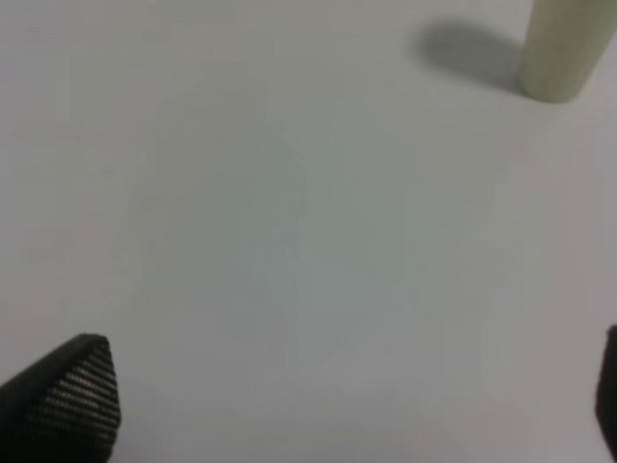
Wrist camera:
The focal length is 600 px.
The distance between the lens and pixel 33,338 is 36.2 cm.
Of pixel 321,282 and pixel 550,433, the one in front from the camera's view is pixel 550,433.
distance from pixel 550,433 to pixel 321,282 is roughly 15.1 cm
